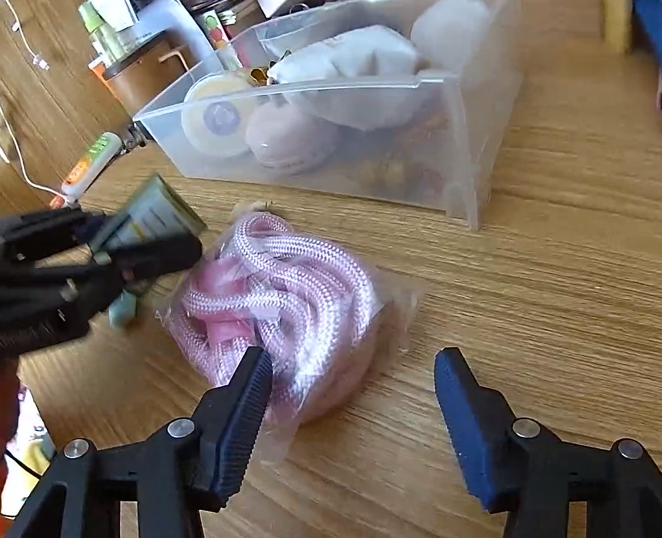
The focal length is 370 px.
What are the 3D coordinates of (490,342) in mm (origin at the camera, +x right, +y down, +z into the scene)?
(59, 28, 128)

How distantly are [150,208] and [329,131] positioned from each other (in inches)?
3.51

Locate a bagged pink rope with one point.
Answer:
(285,298)

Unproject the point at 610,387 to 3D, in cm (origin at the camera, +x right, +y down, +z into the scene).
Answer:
(9.7, 4.2, 9.8)

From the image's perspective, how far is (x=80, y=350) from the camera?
8.63 inches

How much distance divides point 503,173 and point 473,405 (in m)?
0.137

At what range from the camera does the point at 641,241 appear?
122mm

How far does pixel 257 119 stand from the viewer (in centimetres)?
18.1

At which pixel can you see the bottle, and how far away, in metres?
(153,214), 0.155 metres

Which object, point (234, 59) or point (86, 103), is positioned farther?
point (86, 103)

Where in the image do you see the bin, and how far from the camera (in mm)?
[465, 154], 131 mm

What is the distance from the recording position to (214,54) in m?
0.288

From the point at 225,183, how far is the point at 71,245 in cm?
12.7

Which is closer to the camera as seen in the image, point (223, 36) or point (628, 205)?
point (628, 205)

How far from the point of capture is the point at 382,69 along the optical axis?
16.3 cm

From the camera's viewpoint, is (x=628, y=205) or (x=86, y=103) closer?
(x=628, y=205)

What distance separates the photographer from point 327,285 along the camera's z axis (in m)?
0.135

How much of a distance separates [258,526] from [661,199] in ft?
0.766

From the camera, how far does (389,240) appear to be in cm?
17.7

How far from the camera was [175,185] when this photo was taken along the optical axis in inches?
11.94
